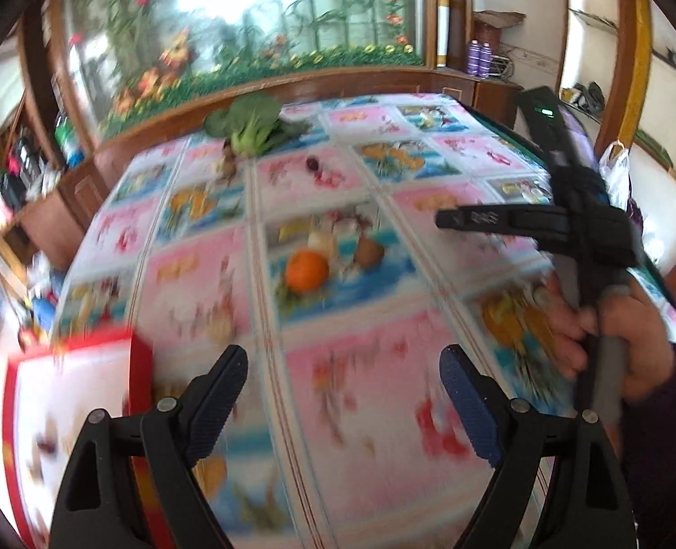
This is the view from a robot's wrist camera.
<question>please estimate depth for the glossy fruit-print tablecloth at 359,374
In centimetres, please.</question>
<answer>Approximately 17.0 centimetres.</answer>
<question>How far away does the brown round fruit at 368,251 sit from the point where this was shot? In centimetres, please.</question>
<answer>Approximately 21.9 centimetres.</answer>
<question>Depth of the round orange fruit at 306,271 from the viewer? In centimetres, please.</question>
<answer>Approximately 19.8 centimetres.</answer>
